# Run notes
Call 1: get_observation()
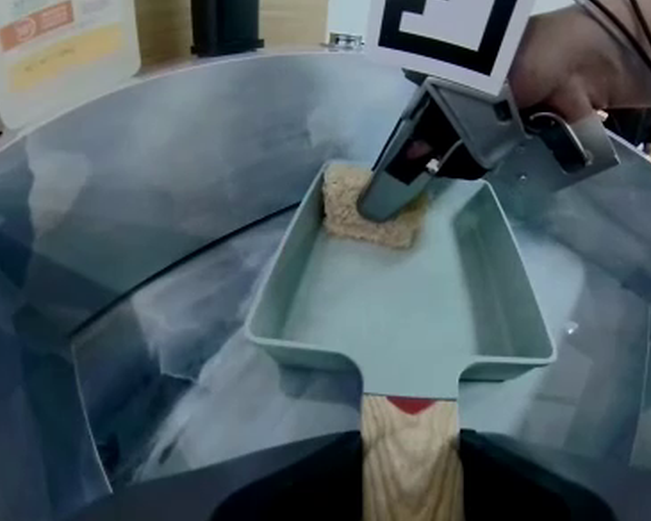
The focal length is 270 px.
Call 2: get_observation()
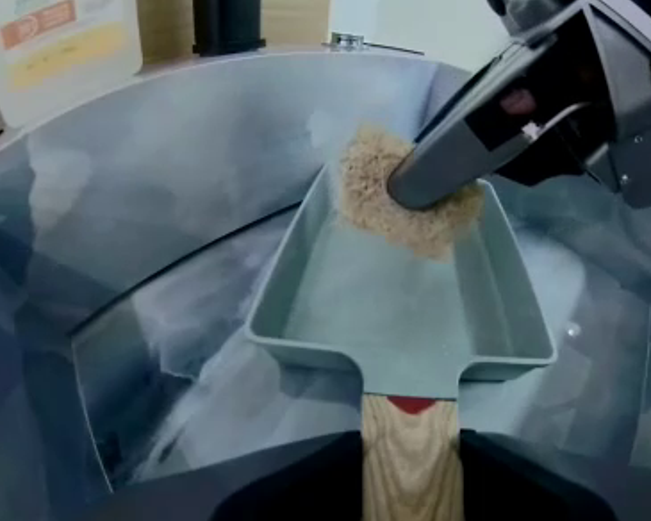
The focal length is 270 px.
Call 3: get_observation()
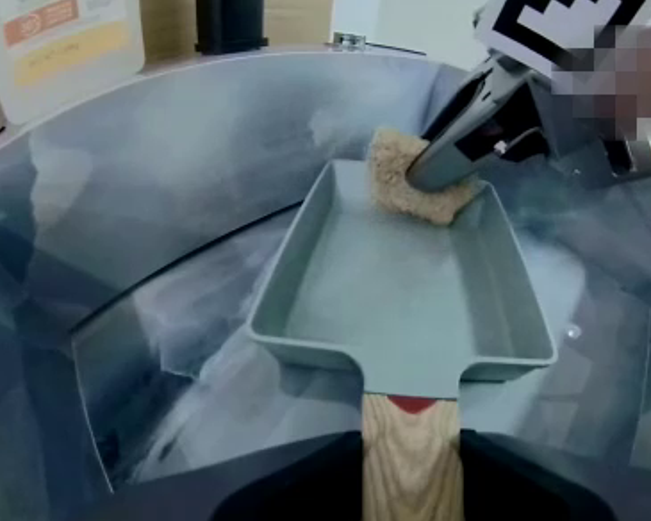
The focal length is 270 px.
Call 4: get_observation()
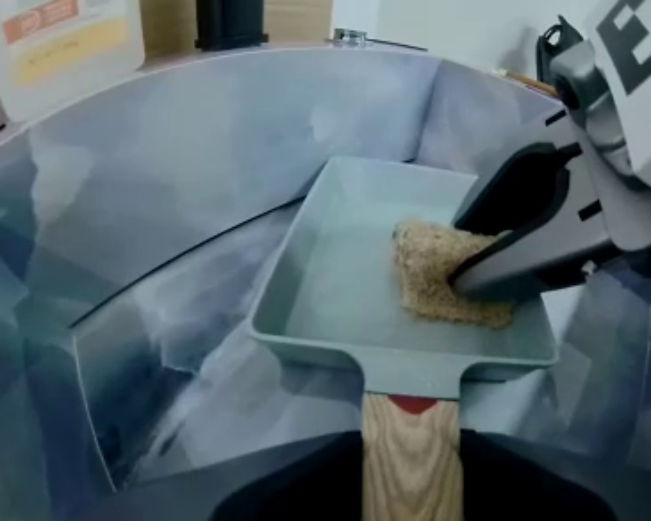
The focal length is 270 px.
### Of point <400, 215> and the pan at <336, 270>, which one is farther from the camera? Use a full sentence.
In this photo, of the pan at <336, 270> and point <400, 215>, the more distant one is point <400, 215>.

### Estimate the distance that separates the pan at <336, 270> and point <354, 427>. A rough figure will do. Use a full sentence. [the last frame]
The pan at <336, 270> and point <354, 427> sit about 0.11 m from each other.

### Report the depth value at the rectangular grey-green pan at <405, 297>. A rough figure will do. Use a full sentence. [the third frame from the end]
The rectangular grey-green pan at <405, 297> is at a depth of 0.18 m.

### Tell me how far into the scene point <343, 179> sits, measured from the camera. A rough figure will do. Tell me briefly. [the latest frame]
Point <343, 179> has a depth from the camera of 0.27 m.

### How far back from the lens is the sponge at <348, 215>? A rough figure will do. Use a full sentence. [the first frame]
The estimated depth of the sponge at <348, 215> from the camera is 0.23 m.

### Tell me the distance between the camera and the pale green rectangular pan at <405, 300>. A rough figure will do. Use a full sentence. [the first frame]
The depth of the pale green rectangular pan at <405, 300> is 0.18 m.

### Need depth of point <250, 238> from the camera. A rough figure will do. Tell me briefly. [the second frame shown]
The z-distance from the camera to point <250, 238> is 0.24 m.

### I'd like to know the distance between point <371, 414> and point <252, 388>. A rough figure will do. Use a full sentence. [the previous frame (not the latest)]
The direct distance between point <371, 414> and point <252, 388> works out to 0.08 m.

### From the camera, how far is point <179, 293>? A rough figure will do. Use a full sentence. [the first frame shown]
Relative to the camera, point <179, 293> sits at a depth of 0.20 m.

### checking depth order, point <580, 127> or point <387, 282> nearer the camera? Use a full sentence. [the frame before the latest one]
Comparing point <580, 127> and point <387, 282>, the smaller distance from the camera belongs to point <580, 127>.

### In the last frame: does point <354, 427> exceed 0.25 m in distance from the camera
No.

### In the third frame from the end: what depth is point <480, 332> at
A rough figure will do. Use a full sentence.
Seen from the camera, point <480, 332> lies at a depth of 0.15 m.

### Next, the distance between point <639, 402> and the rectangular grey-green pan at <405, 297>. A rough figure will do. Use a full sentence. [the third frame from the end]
The estimated distance from the rectangular grey-green pan at <405, 297> to point <639, 402> is 0.20 m.

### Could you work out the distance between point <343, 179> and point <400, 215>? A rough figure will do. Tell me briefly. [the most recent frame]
The Euclidean distance from point <343, 179> to point <400, 215> measures 0.07 m.

